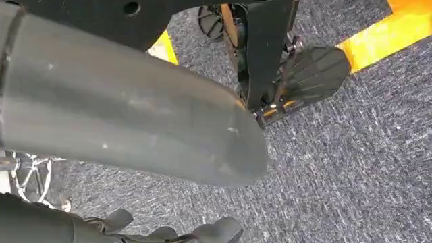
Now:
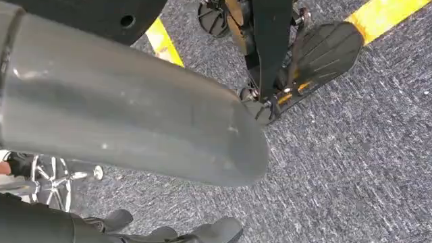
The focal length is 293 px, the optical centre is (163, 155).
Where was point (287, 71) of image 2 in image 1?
[275, 88]
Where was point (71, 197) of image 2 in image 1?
[50, 177]
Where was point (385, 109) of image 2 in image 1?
[360, 136]
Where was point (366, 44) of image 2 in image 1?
[352, 73]
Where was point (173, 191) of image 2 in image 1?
[153, 185]
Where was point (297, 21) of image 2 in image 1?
[289, 48]
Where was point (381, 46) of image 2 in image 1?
[366, 77]
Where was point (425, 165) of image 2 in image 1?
[387, 194]
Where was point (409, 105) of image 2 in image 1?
[382, 137]
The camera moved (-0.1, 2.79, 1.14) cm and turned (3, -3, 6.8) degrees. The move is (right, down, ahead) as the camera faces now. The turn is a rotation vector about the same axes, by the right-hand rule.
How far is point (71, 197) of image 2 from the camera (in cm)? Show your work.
In image 1: (50, 177)
Lens distortion: small
Corrected for the turn = (50, 177) rotated by (-3, 3, -6.8) degrees = (71, 204)
Parallax in y = 204 - 197 = 7 px, too small to triangulate
Depth by eye ≈ 110.7 cm
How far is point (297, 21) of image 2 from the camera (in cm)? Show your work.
In image 1: (289, 48)
Lens distortion: small
Corrected for the turn = (289, 48) rotated by (-3, 3, -6.8) degrees = (292, 48)
Parallax in y = 48 - 21 = 27 px
Pixels from centre = 48 - 155 = -107 px
Depth = (focal length · move down - pixels from centre · move ahead) / parallax = (293 · 2.79 - (-107) · 1.14) / 27 = (817.47 - (-121.98)) / 27 = 939.45 / 27 = 34.8 cm
